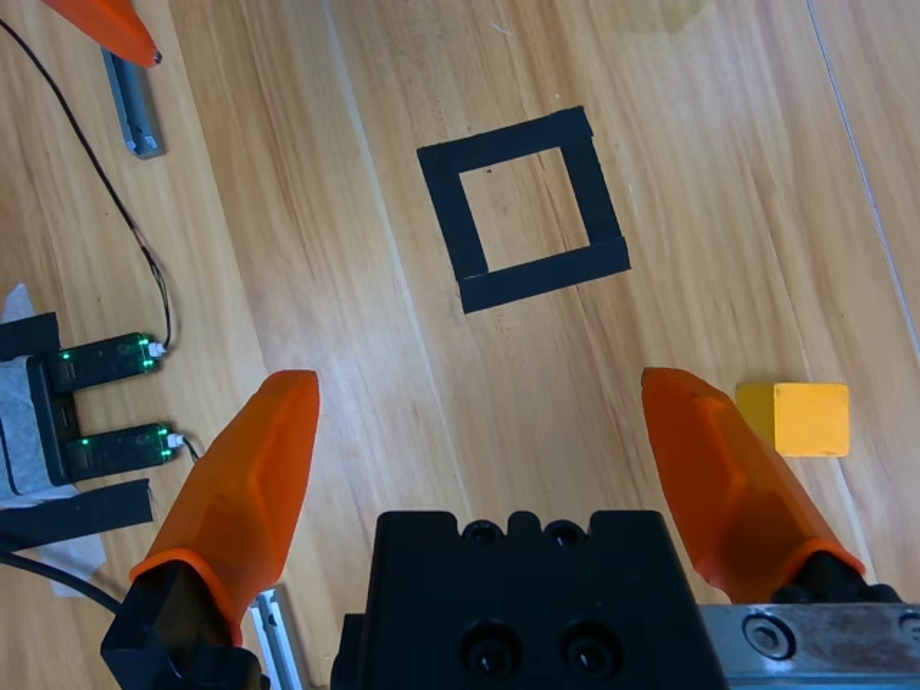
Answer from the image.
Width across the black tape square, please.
approx. 103 mm
